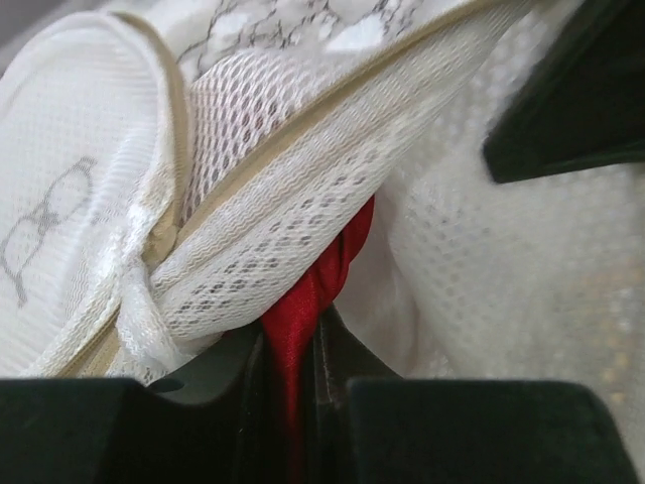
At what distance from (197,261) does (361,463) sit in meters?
0.077

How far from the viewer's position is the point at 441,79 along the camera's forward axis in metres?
0.101

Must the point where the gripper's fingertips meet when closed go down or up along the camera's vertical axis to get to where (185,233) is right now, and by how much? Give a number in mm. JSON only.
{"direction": "up", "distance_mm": 22}

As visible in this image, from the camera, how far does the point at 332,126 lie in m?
0.099

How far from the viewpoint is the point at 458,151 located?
0.720 ft

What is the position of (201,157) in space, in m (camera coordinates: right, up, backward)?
(-0.034, 0.024, -0.123)

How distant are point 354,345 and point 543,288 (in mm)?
143

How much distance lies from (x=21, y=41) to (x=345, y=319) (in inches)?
8.81

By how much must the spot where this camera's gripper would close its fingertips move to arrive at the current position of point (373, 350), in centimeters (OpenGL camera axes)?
(3.2, -2.7, -4.4)

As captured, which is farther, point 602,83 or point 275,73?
point 275,73

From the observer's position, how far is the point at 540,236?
0.210 m

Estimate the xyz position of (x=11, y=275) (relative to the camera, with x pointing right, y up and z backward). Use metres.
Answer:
(-0.122, -0.013, -0.168)

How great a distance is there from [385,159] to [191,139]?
0.059m

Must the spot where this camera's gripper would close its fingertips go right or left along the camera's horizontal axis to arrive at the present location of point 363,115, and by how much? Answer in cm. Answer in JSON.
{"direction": "right", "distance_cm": 1.9}

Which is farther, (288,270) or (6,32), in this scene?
(6,32)

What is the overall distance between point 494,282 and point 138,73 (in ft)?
0.561

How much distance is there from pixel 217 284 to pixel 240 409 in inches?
1.48

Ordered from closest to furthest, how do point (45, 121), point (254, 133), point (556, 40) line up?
point (556, 40) < point (254, 133) < point (45, 121)

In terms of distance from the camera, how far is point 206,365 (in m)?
0.084

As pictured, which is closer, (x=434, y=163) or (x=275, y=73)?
(x=275, y=73)

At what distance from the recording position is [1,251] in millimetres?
176

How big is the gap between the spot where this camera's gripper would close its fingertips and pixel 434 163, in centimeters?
11.2

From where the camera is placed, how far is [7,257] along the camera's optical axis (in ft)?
0.567

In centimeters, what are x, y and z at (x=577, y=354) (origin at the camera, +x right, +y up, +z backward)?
(11.2, -4.9, -19.1)

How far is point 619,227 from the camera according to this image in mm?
211

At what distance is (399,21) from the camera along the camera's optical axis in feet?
0.787

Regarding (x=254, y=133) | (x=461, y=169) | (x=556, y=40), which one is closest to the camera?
(x=556, y=40)
